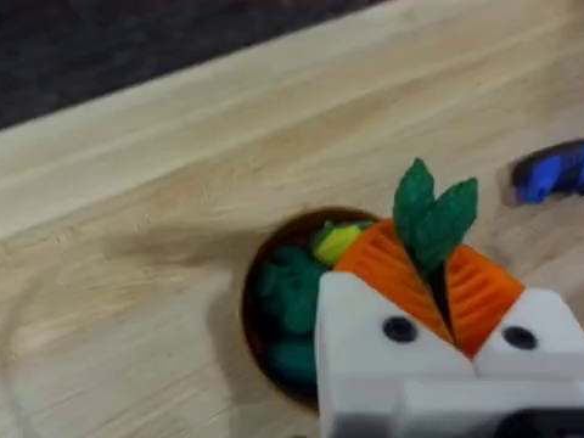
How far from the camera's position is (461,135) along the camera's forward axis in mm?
447

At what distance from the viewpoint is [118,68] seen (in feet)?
4.083

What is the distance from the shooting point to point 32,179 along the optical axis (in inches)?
14.64

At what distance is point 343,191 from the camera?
41.3cm

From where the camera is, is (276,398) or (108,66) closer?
(276,398)

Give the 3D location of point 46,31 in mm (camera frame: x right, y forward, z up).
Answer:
(-673, 1240, 516)

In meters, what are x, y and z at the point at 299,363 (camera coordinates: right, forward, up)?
(0.005, 0.293, -0.096)

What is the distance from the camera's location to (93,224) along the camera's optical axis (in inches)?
14.60

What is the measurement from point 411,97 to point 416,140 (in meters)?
0.046

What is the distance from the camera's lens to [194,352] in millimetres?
360

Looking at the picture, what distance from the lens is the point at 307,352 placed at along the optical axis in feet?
0.969

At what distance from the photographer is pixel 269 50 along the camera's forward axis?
0.437 meters

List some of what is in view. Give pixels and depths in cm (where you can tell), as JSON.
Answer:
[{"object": "bucket", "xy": [262, 282], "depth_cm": 29.7}, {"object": "vegetable", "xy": [432, 219]}]

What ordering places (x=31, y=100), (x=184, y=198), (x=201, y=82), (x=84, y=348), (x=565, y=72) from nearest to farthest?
(x=84, y=348), (x=184, y=198), (x=201, y=82), (x=565, y=72), (x=31, y=100)

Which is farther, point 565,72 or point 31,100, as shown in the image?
point 31,100

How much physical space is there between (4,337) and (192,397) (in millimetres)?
149

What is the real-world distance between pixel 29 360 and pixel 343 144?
12.51 inches

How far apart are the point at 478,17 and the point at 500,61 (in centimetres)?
5.6
